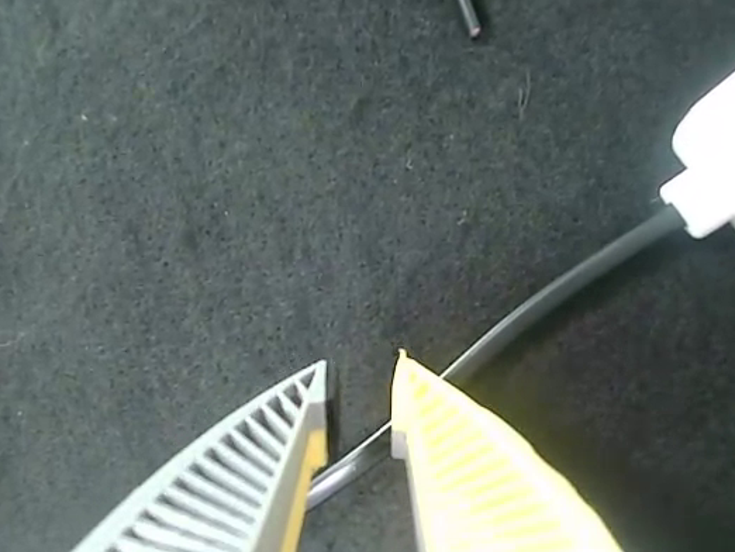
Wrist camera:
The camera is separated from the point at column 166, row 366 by 0.16 m.
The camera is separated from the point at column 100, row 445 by 0.16 m.
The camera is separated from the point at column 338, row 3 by 0.15 m.
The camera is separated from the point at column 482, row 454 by 0.09 m.
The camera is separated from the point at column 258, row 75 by 0.15 m.
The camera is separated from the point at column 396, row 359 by 0.14 m.
